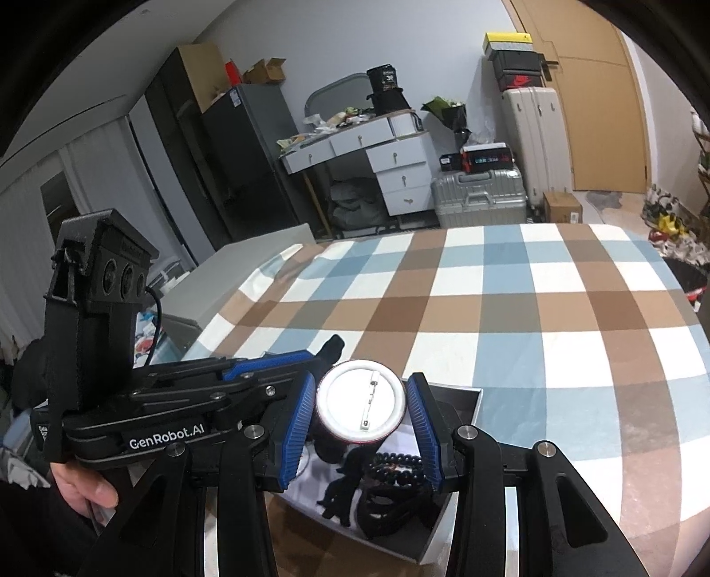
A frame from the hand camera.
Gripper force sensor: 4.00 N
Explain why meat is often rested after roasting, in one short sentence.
Resting helps the meat hold on to its juices when it is sliced.
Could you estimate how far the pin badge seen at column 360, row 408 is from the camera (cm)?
11.4 centimeters
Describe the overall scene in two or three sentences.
A black gripper with blue pads holds a round white object with a pin on it above an open box containing dark items, including a beaded bracelet. The box sits on a surface covered with a brown, blue and white checked cloth. Behind it are a white desk with drawers, suitcases, dark cabinets and a wooden door.
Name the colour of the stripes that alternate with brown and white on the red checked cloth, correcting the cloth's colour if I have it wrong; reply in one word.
Blue
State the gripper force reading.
4.00 N
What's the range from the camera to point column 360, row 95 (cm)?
151.4 centimeters
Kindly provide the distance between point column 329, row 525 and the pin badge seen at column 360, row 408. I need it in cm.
6.3 centimeters
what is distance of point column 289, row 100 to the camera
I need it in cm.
172.7 centimeters
